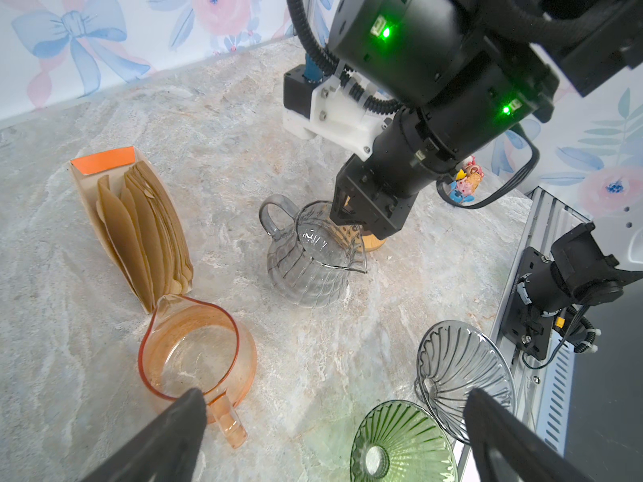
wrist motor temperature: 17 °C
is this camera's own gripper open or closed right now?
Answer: It's open, with a wide gap between the two fingers.
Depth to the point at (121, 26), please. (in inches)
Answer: 19.0in
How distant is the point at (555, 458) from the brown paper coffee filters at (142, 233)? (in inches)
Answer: 13.0in
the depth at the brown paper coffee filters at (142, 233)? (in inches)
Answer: 11.2in
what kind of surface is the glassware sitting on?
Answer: A marble-look tabletop
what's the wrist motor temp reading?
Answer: 17 °C
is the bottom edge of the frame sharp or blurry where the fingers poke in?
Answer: Blurry, out of focus
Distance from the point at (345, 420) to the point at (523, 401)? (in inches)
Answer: 9.8in
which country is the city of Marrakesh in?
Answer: Morocco
